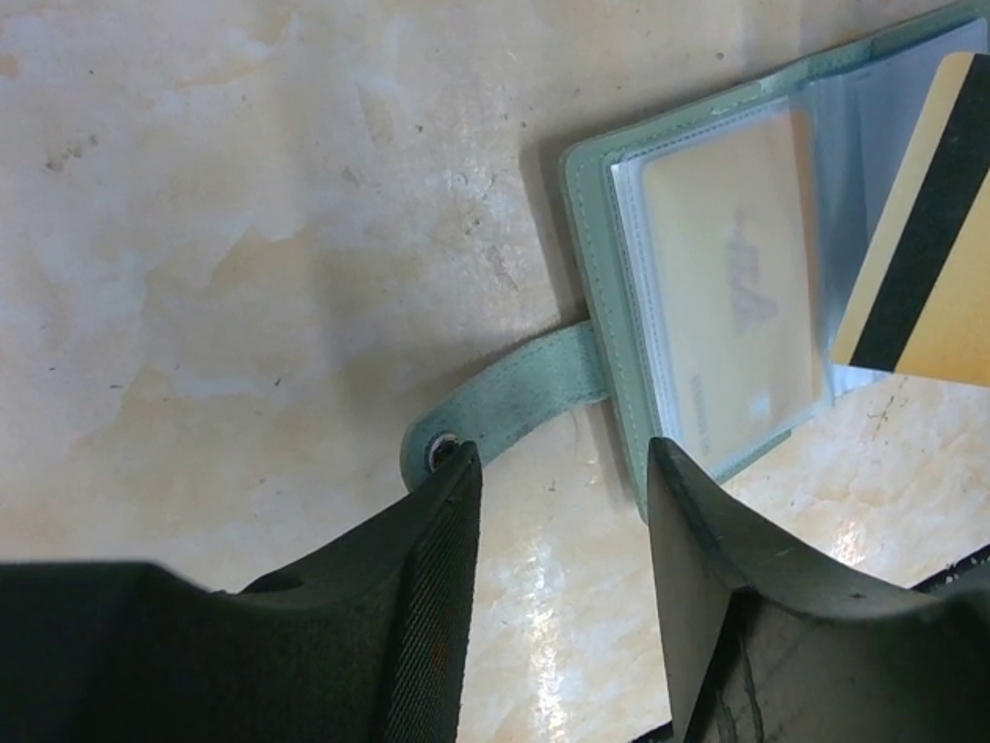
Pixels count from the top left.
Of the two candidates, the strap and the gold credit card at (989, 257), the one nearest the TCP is the strap.
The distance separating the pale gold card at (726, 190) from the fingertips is 7.4 cm.
